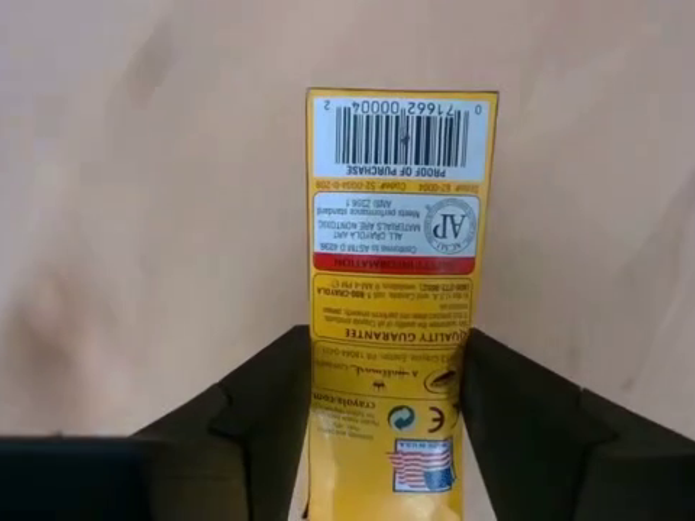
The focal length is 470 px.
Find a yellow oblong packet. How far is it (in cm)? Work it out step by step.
Position in the image: (396, 217)
Opposite edges: (310, 304), (474, 304)
Size in the image = 474 - 310 = 164 px
Physical size: about 3.3 cm
Depth = focal length * physical size / size in the image = 470 * 3.3 / 164 = 9.5 cm
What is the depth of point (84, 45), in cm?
13.4
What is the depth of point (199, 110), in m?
0.133
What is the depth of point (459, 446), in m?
0.102
